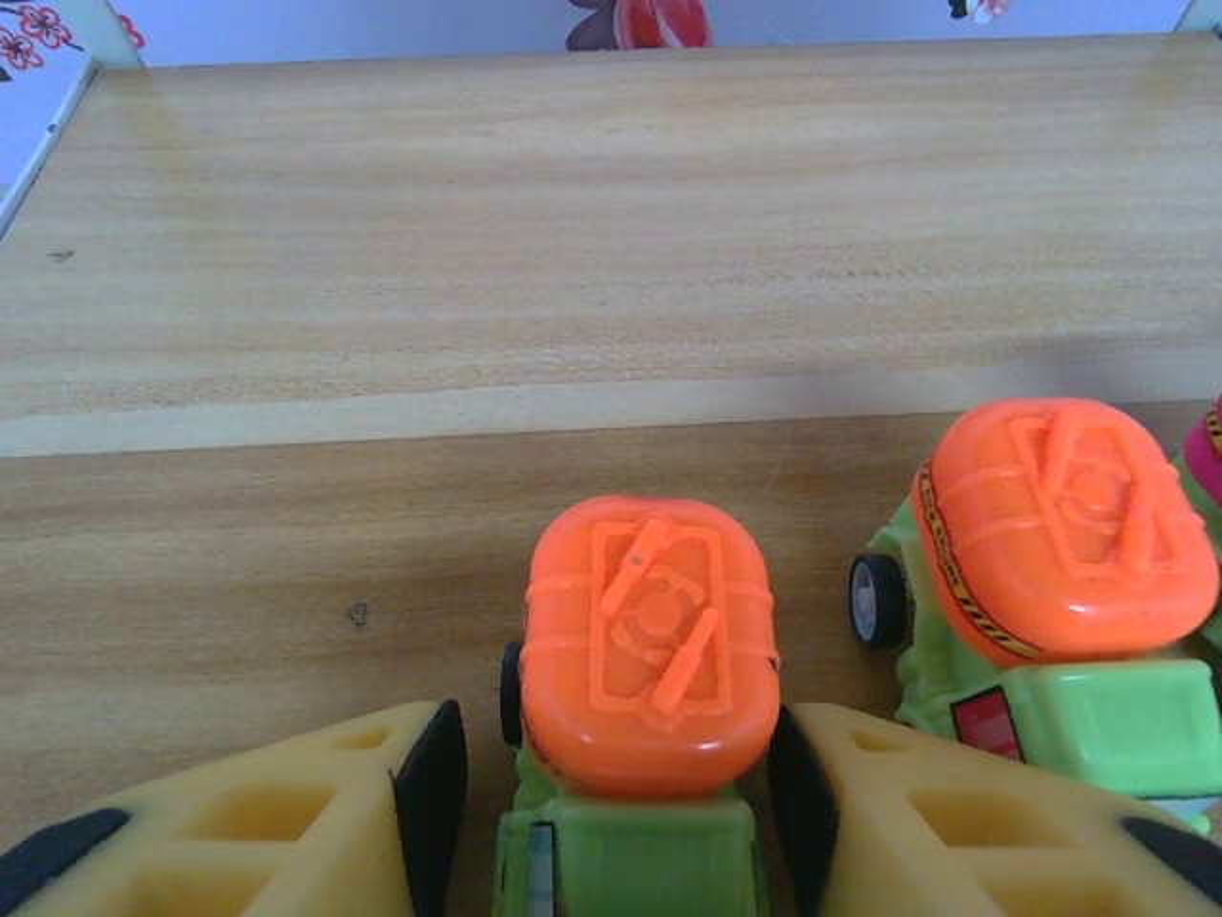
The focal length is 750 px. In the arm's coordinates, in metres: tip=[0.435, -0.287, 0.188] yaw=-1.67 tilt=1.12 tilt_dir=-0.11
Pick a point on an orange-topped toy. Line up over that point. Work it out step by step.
Orange-topped toy: at (652, 686)
Where the gripper would land: (619, 692)
Error right in the image ≈ 0.003 m
Error up in the image ≈ -0.008 m
Image right, in the arm's axes = (cos(yaw), sin(yaw)) = (cos(-1.67), sin(-1.67)) = (-0.099, -0.995)
Image up, in the arm's axes = (-sin(yaw), cos(yaw)) = (0.995, -0.099)
Move = error right × image right + error up × image up = 0.003 × (-0.099, -0.995) + (-0.008) × (0.995, -0.099) = (-0.008, -0.002) m
Goal = tip + move = (0.435, -0.287) + (-0.008, -0.002) = (0.427, -0.289) m
Length of the move = √((-0.008)² + (-0.002)²) = 0.008 m
Lined up before moving (within 0.02 m)? 0.008 < 0.02, so yes
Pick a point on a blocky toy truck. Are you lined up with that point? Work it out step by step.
Blocky toy truck: at (1045, 545)
Where the gripper would land: (619, 692)
Error right in the image ≈ 0.043 m
Error up in the image ≈ 0.006 m
Image right, in the arm's axes = (cos(yaw), sin(yaw)) = (cos(-1.67), sin(-1.67)) = (-0.099, -0.995)
Image up, in the arm's axes = (-sin(yaw), cos(yaw)) = (0.995, -0.099)
Move = error right × image right + error up × image up = 0.043 × (-0.099, -0.995) + 0.006 × (0.995, -0.099) = (0.002, -0.043) m
Goal = tip + move = (0.435, -0.287) + (0.002, -0.043) = (0.437, -0.330) m
Length of the move = √(0.002² + (-0.043)²) = 0.043 m
Lined up (within 0.02 m)? 0.043 ≥ 0.02, so no
